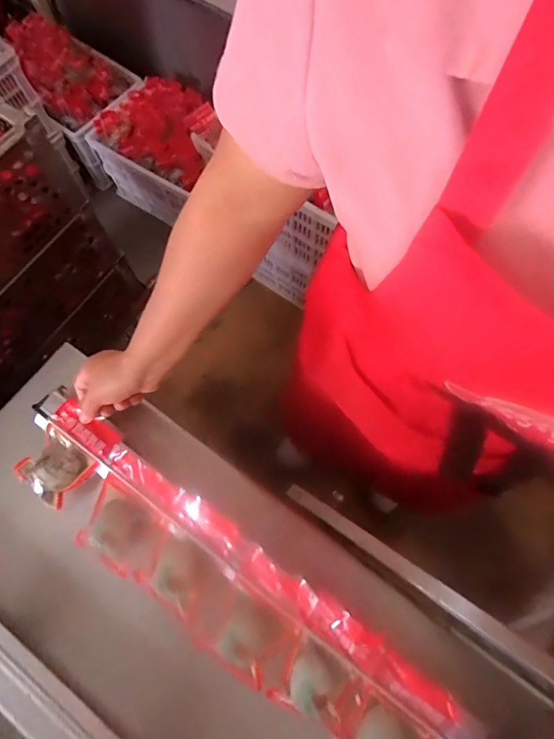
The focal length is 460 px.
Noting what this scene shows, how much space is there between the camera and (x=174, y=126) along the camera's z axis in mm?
1374

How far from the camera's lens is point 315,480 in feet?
4.10

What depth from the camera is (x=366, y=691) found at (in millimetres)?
483

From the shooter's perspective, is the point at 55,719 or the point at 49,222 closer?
the point at 55,719

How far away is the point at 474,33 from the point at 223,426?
1.15 metres

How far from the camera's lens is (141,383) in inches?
20.34

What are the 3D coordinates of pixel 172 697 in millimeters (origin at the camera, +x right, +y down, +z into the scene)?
(-134, 421, 620)

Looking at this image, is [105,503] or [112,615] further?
[112,615]

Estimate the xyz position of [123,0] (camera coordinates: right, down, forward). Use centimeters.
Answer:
(-47.8, -115.0, 137.8)

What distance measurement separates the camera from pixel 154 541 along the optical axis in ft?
1.77

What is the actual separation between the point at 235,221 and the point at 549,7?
0.925ft

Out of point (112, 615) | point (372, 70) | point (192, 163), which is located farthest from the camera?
point (192, 163)

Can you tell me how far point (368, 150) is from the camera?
0.649 feet

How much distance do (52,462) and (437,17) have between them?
0.56 m

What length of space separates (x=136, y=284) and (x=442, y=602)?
2.536ft

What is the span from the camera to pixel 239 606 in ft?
1.71

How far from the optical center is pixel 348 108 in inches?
7.48

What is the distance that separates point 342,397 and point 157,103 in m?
1.29

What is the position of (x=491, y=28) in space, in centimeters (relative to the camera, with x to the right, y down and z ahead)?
(7.3, -11.6, 14.9)

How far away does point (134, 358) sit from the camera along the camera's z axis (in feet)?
1.61

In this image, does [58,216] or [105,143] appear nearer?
[58,216]

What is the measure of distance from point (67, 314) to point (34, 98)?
2.931ft

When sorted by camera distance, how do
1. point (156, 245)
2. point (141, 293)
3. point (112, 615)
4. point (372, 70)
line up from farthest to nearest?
point (156, 245)
point (141, 293)
point (112, 615)
point (372, 70)
